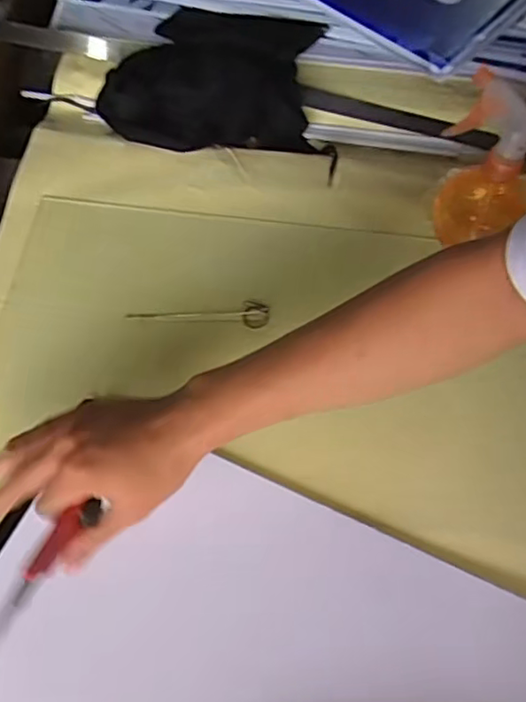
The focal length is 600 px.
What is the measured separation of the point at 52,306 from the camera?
0.582 metres

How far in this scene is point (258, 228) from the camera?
62.4 centimetres

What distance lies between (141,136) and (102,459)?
41.6 centimetres

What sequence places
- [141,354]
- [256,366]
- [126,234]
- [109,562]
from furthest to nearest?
[126,234], [141,354], [109,562], [256,366]

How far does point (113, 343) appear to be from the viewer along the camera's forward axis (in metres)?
0.570

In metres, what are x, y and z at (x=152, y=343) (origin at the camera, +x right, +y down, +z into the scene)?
(-0.104, -0.007, 0.572)

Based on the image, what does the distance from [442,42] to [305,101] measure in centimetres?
15.7

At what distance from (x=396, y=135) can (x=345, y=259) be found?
0.205 meters

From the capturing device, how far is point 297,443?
526 millimetres

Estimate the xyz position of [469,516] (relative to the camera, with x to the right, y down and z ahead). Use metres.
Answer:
(0.176, 0.141, 0.498)

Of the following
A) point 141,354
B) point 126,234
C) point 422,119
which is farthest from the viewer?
point 422,119

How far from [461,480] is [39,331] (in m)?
0.408

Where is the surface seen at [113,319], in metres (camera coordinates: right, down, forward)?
(-0.141, -0.030, 0.577)

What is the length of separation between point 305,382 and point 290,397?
0.048ft

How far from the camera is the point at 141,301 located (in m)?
0.583

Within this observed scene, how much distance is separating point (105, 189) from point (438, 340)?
409mm

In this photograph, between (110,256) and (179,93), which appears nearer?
(110,256)

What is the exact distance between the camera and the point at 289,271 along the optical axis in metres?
0.596

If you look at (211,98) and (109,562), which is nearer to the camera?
(109,562)

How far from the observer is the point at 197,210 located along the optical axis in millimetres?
638

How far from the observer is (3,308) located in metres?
0.580

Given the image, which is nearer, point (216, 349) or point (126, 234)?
point (216, 349)

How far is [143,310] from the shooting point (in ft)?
1.901
